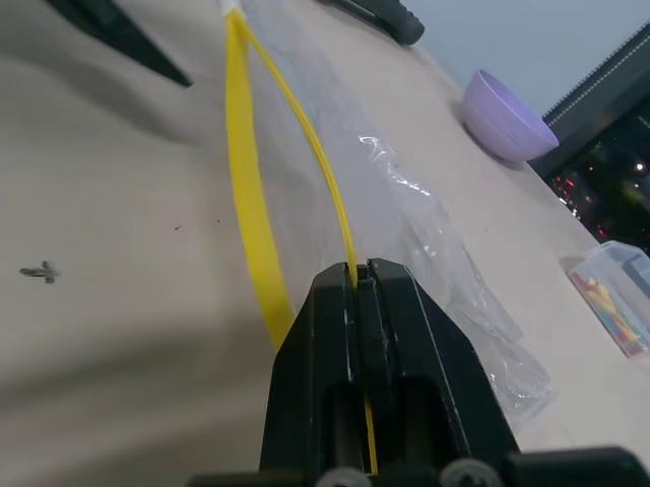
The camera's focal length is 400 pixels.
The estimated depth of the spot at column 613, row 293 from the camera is 36.2 centimetres.
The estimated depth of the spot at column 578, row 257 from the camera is 42.8 centimetres.
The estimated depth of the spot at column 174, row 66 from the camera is 15.9 centimetres.
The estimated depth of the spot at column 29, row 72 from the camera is 14.2 centimetres.
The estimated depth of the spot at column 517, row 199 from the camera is 42.0 centimetres.
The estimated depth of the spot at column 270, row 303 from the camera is 12.8 centimetres.
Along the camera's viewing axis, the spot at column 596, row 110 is 65.2 centimetres out.
